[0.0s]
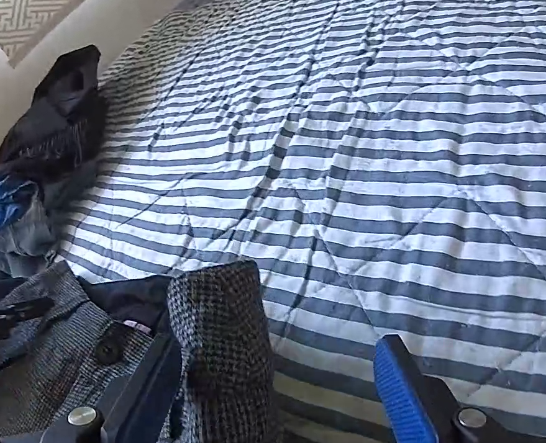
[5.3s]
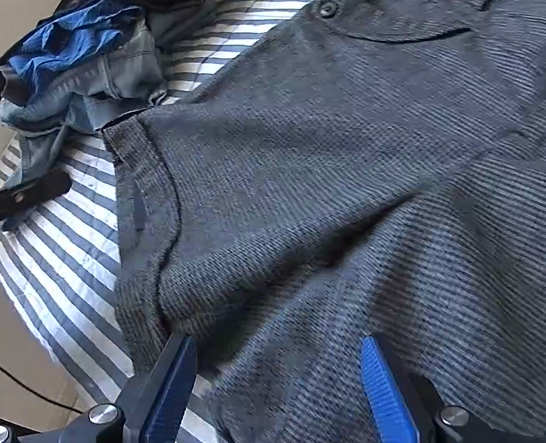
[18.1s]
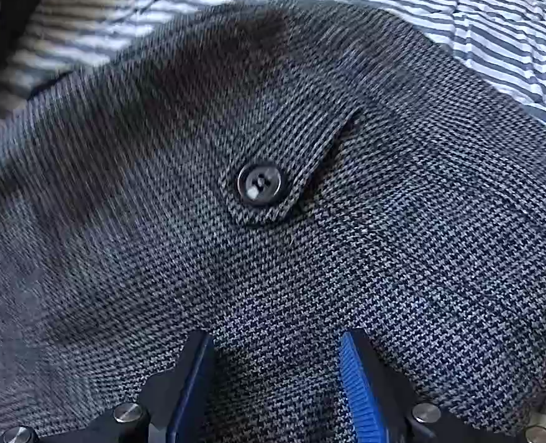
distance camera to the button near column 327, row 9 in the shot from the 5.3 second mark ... 28 cm.
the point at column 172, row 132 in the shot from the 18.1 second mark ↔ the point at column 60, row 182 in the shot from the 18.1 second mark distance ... 5 cm.
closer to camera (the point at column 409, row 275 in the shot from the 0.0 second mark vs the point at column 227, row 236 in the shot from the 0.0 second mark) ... The point at column 409, row 275 in the shot from the 0.0 second mark.
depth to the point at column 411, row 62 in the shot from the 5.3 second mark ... 23 cm.
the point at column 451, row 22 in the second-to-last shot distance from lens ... 23 cm.
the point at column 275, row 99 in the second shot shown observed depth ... 26 cm.
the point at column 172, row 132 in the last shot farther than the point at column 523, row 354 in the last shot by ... 5 cm.
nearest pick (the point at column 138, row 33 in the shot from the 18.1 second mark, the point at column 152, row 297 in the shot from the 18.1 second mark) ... The point at column 152, row 297 in the shot from the 18.1 second mark.
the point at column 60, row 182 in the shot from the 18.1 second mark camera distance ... 13 cm.
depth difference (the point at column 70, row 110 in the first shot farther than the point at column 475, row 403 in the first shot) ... 35 cm.
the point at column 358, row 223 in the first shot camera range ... 25 cm.
